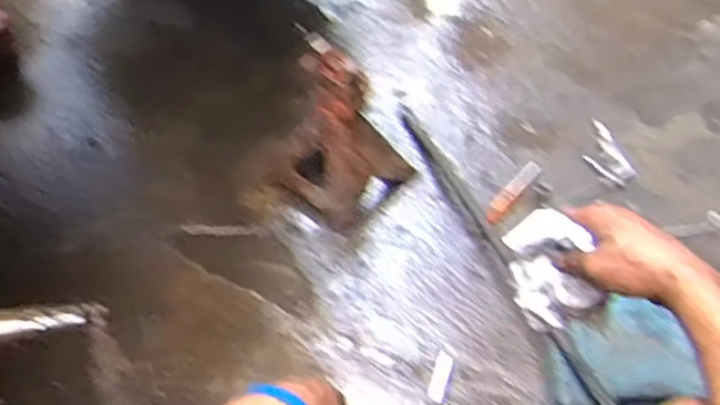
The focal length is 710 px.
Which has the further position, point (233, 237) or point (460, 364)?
point (233, 237)

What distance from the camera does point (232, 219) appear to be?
115.0 centimetres

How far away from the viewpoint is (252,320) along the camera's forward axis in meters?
1.036

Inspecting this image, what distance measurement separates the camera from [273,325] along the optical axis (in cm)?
103.1

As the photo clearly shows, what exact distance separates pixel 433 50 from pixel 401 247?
17.77 inches

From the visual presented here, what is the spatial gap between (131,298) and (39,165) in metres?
0.359

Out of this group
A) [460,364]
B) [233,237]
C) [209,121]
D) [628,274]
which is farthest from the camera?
[209,121]

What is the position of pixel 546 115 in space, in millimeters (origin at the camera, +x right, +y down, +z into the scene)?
(334, -156, 1271)

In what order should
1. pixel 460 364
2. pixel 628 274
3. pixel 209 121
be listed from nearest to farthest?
pixel 628 274
pixel 460 364
pixel 209 121

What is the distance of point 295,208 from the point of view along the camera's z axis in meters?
1.162

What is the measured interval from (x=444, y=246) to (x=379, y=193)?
0.143 m

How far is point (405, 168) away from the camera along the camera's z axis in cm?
117.4

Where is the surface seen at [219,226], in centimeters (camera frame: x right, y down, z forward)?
(-22.6, 3.8, 114.3)

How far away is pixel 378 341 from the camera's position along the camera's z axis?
1025mm

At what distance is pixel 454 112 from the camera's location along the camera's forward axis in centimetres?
129.1

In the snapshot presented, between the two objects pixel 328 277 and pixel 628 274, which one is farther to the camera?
pixel 328 277

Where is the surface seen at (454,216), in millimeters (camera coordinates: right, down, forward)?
(153, 22, 1145)

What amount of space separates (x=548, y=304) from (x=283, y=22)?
0.996 metres

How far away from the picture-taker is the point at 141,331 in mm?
1016

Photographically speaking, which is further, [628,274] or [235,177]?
[235,177]

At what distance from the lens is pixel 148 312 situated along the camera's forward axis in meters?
1.038

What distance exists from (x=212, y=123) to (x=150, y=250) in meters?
0.290

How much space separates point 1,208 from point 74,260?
0.634ft
